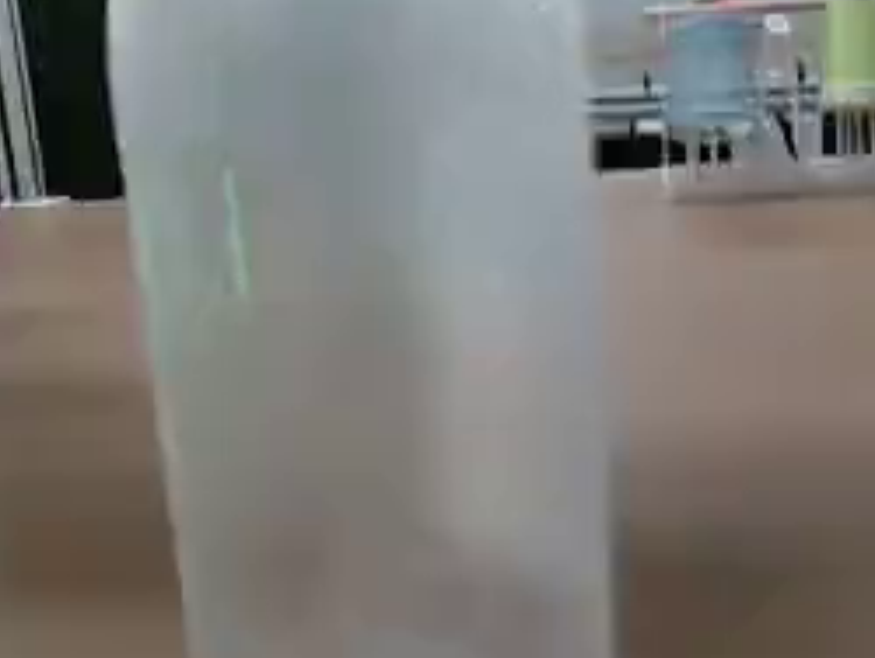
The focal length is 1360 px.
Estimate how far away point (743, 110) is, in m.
1.472
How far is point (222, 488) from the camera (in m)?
0.250
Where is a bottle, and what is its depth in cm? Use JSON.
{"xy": [351, 78], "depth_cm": 22.3}
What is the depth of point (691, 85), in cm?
148.2
